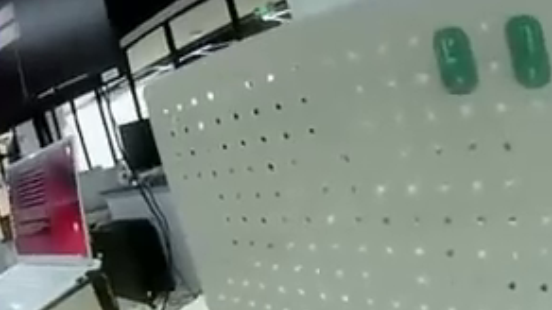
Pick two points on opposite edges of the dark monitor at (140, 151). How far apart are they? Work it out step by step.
Physical size ~ 35.7 cm
Edge pixels: (131, 123), (146, 168)
Size in pixels = sqrt((146 - 131)**2 + (168 - 123)**2) = 47 px
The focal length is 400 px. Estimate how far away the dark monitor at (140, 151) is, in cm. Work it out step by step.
Distance = focal length * physical size / size in pixels = 400 * 35.7 / 47 = 303.8 cm
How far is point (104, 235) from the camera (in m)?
2.881
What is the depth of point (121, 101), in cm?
541.9
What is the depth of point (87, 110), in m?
5.449
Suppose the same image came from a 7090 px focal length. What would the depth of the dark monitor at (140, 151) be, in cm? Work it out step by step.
Distance = focal length * physical size / size in pixels = 7090 * 35.7 / 47 = 5385.4 cm
